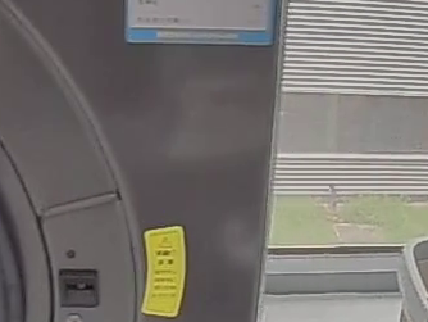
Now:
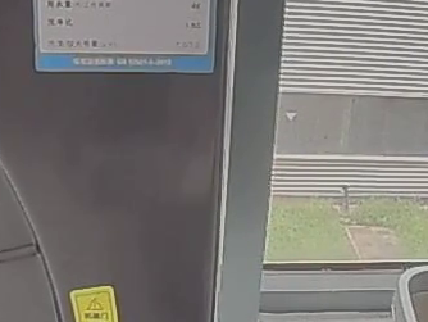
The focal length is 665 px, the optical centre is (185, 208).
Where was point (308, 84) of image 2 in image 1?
[302, 78]
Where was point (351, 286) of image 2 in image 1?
[352, 268]
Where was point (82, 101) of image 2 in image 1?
[163, 68]
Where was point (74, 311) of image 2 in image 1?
[147, 249]
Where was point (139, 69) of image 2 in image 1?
[210, 42]
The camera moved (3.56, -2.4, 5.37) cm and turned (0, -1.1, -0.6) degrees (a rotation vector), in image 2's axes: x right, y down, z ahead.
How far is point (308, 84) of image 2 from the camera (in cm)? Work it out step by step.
In image 1: (302, 78)
Lens distortion: small
Corrected for the turn = (302, 78) rotated by (0, 1.1, 0.6) degrees = (317, 79)
Shift in x = 317 − 308 = 9 px, too small to triangulate
Depth by eye ≈ 106.9 cm
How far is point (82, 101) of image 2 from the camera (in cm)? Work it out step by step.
In image 1: (163, 68)
Lens distortion: small
Corrected for the turn = (163, 68) rotated by (0, 1.1, 0.6) degrees = (177, 68)
Shift in x = 177 − 82 = 95 px
Pixels from centre = 177 − 185 = -8 px
Depth = (focal length × move right − pixels from centre × move ahead) / shift = (665 × 3.56 − (-8) × 5.37) / 95 = (2367.4 − (-42.96)) / 95 = 2410.36 / 95 = 25.4 cm
